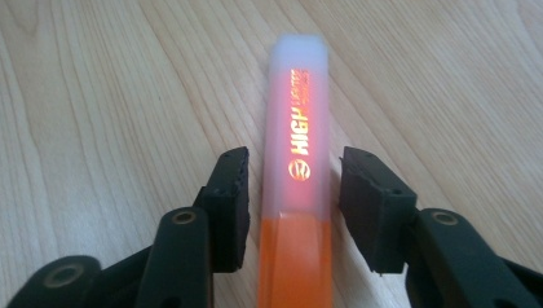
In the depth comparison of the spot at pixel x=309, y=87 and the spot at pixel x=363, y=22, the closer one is the spot at pixel x=309, y=87.
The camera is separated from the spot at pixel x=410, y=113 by 4.9 inches.
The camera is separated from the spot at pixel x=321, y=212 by 3.5 inches.
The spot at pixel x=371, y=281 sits 4.0 inches from the camera.
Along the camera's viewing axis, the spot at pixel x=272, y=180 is 3.8 inches out.
